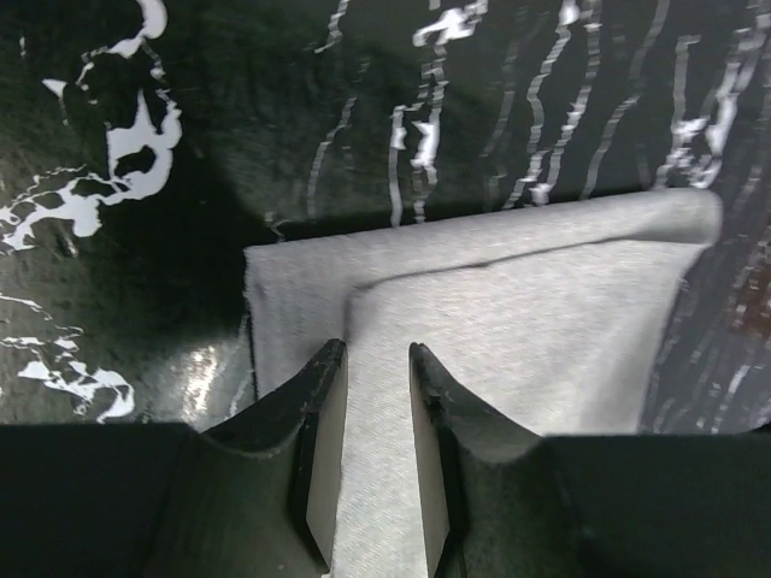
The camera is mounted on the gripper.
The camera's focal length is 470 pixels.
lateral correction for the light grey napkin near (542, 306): right
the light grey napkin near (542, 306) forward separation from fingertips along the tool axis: 2.1 inches
